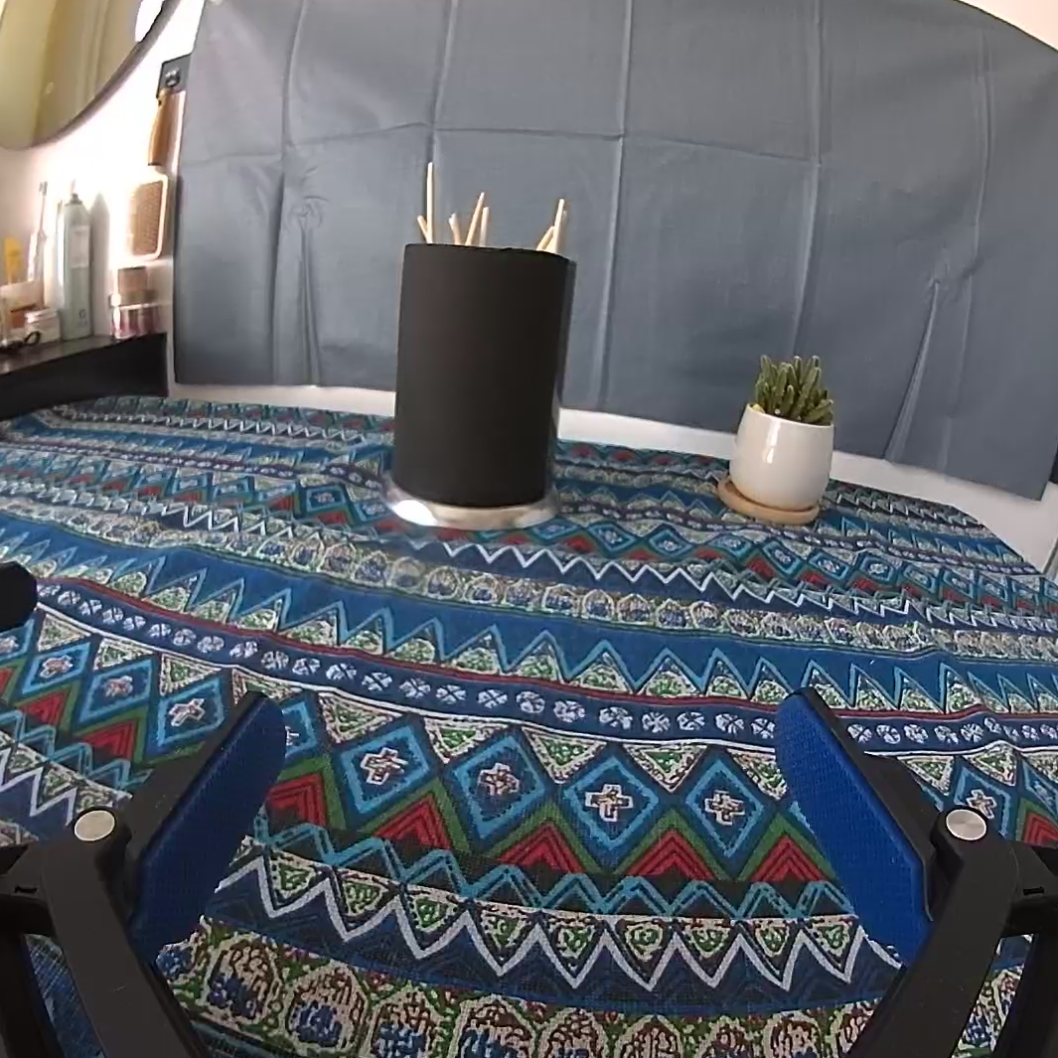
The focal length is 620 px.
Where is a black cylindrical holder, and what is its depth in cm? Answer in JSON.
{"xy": [482, 332], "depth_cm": 32.5}
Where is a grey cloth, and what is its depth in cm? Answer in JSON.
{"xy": [791, 153], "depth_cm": 50.9}
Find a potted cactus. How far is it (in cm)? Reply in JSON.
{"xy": [785, 431], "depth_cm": 40.2}
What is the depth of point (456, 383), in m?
0.338
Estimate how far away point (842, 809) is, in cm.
7.8
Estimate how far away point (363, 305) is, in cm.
66.1
